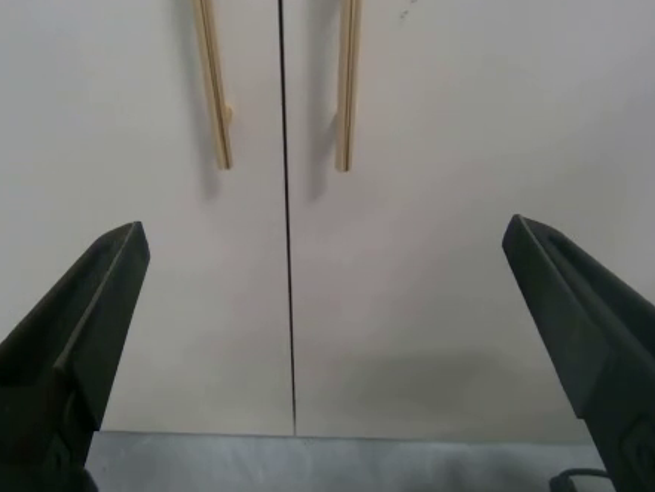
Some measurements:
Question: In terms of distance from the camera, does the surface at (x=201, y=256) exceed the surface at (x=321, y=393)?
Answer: No.

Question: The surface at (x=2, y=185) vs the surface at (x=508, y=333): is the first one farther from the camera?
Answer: No.

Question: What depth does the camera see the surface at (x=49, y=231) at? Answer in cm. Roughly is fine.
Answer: Approximately 34 centimeters.

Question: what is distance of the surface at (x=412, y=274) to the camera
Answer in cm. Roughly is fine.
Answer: Approximately 39 centimeters.

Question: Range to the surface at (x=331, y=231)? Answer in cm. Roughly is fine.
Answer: Approximately 36 centimeters.

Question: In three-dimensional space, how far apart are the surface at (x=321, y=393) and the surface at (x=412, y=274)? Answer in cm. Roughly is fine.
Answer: Approximately 21 centimeters.

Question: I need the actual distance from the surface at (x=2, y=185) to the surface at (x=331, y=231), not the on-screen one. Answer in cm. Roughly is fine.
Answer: Approximately 23 centimeters.

